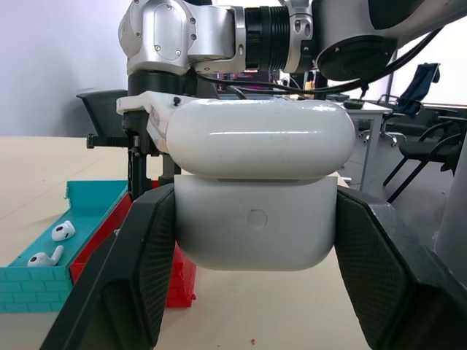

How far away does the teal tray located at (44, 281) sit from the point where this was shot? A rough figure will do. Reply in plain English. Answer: Roughly 22 cm.
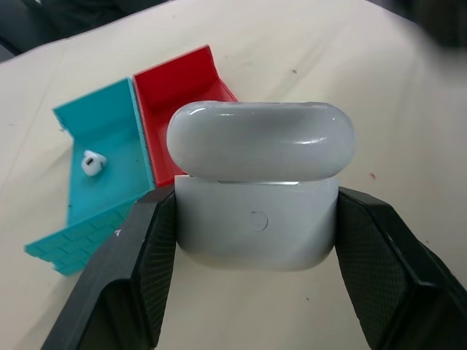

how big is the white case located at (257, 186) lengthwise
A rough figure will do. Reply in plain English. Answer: Roughly 5 cm at its longest.
